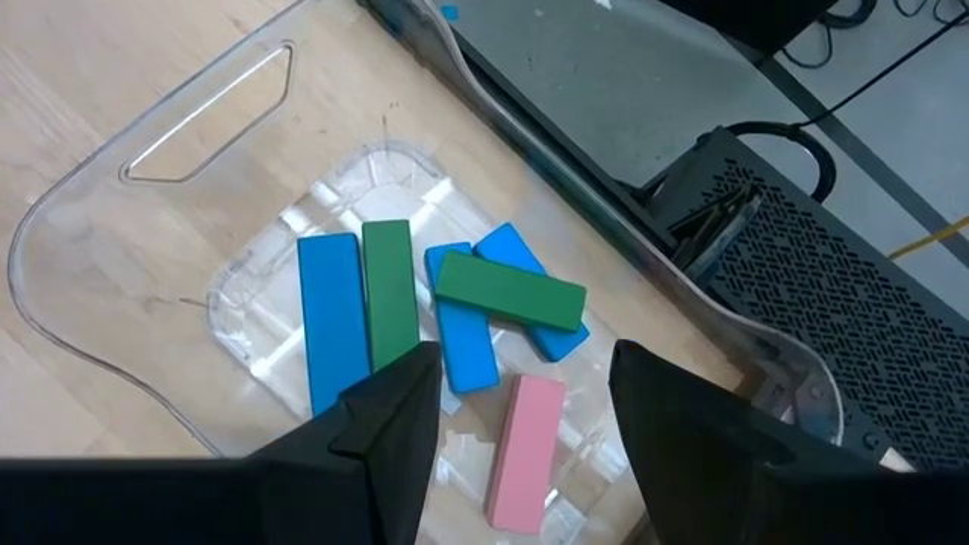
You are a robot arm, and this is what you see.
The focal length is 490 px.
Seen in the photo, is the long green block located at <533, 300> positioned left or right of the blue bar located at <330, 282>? right
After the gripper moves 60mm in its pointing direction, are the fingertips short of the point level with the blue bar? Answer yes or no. Yes
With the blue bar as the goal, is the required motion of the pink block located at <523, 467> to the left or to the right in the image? left
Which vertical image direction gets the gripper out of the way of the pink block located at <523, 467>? up
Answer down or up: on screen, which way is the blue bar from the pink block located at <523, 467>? up
